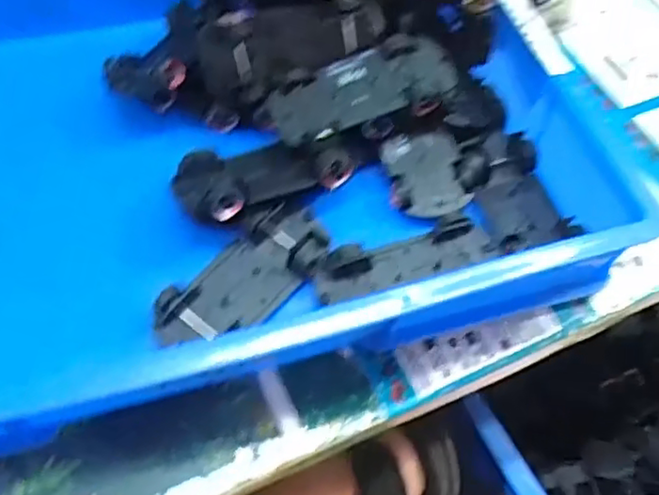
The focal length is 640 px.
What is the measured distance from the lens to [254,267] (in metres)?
0.429

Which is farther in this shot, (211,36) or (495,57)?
(495,57)

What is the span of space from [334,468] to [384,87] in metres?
0.288

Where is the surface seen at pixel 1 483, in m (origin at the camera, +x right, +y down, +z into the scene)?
(-0.183, 0.132, 0.369)

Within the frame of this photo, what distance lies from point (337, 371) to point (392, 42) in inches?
9.61

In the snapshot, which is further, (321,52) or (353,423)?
(321,52)

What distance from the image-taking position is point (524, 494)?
1.705 ft

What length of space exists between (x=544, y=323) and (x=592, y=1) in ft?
1.270

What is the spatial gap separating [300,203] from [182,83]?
129 millimetres

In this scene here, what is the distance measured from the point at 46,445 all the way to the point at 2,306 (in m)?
0.278

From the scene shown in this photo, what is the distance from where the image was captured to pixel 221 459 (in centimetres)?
37.2

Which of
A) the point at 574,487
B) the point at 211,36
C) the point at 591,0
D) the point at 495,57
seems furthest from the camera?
the point at 591,0

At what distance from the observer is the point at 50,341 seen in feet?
2.040

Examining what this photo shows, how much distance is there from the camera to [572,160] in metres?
0.449

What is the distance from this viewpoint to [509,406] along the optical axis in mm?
756

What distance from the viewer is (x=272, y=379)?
15.58 inches

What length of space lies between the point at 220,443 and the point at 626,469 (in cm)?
37.2

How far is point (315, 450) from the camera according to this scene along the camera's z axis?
1.234 ft

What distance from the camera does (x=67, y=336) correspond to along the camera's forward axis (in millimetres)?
634

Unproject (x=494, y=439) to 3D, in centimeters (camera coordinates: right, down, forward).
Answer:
(14.0, 16.1, 53.8)

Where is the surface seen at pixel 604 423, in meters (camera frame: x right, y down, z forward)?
(0.269, 0.172, 0.618)

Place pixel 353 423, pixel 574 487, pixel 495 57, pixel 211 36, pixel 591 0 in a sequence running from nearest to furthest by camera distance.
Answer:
pixel 353 423
pixel 211 36
pixel 495 57
pixel 574 487
pixel 591 0

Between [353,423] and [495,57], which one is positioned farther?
[495,57]
